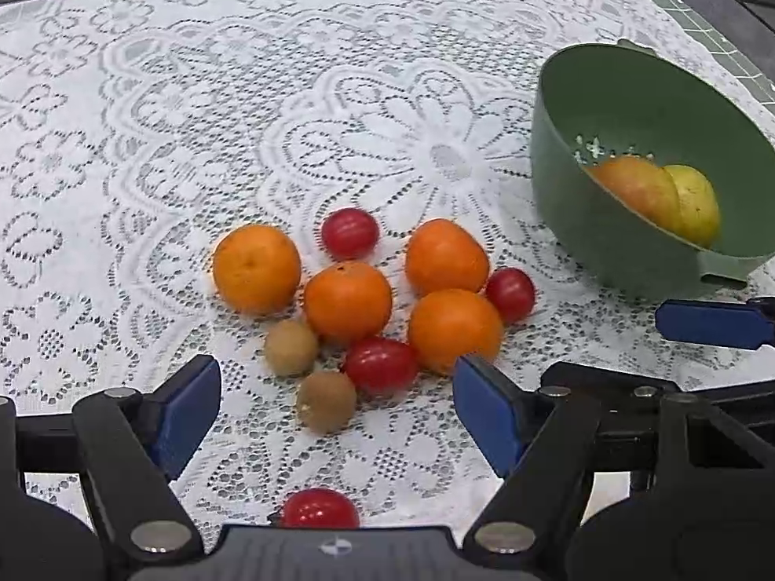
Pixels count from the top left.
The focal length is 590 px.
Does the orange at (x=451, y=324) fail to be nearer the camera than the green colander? no
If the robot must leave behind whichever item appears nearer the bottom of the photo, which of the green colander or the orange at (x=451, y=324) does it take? the green colander
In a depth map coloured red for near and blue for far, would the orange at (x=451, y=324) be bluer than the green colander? no
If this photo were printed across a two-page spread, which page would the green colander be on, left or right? right
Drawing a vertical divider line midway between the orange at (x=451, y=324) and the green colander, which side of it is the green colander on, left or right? right
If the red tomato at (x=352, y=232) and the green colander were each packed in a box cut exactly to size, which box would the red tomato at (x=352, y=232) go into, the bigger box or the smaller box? the smaller box
